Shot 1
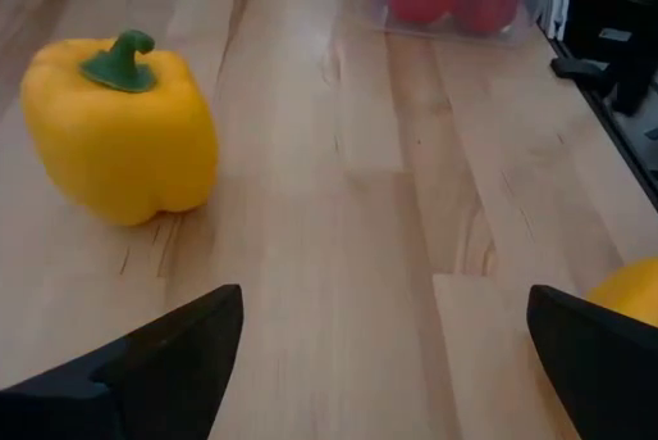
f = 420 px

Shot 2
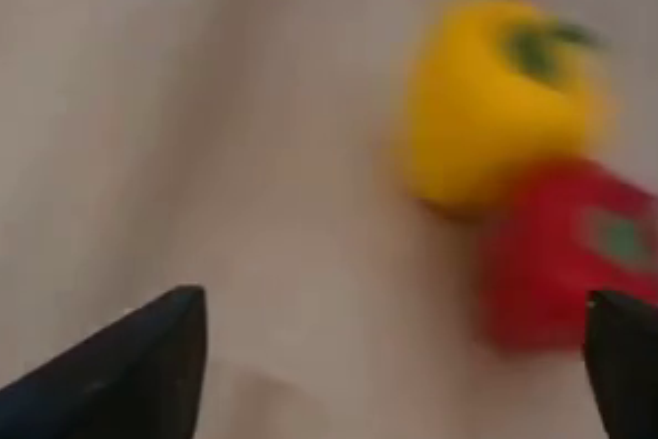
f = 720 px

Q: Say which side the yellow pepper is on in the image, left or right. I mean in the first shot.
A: left
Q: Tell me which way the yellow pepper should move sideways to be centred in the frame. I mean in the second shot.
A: left
